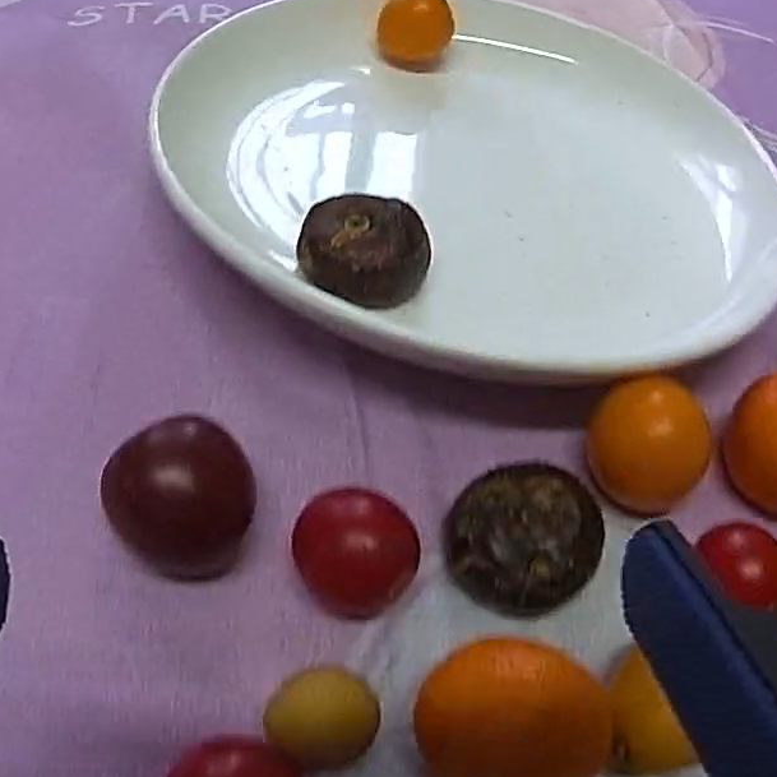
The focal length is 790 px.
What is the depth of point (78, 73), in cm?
35.0
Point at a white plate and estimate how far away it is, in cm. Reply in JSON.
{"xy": [655, 318], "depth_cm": 26.0}
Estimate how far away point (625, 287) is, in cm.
27.2
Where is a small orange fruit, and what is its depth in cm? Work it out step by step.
Pixel: (414, 24)
Opposite edges: (375, 30), (456, 30)
Span in pixels = 456 - 375 = 81 px
True span ≈ 3.9 cm
Depth = focal length × true span / span in pixels = 790 × 3.9 / 81 = 38.0 cm
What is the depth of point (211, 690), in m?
0.176
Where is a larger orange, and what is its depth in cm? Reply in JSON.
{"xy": [510, 722], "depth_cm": 14.0}
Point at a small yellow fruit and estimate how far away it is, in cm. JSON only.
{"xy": [320, 715], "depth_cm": 15.4}
